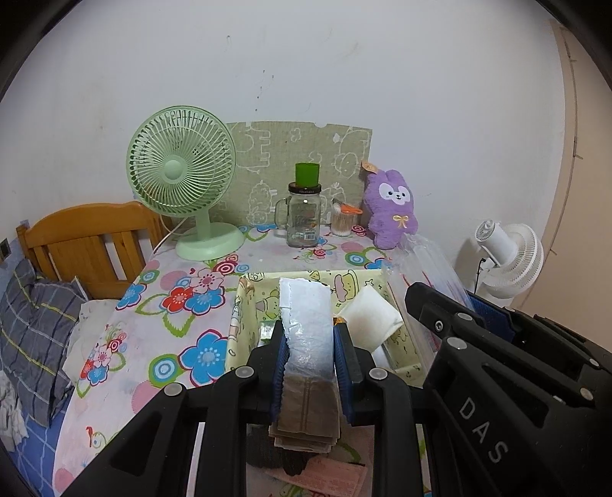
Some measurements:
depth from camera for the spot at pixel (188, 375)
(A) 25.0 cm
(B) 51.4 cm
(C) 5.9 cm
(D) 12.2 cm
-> A
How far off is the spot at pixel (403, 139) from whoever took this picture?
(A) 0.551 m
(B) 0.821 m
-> A
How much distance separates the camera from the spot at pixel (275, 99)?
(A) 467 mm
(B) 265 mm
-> A
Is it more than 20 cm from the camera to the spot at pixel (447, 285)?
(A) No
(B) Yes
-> A
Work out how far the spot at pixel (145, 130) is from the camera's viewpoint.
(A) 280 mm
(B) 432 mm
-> A
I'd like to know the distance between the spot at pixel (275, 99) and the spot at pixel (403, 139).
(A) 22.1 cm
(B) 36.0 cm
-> B
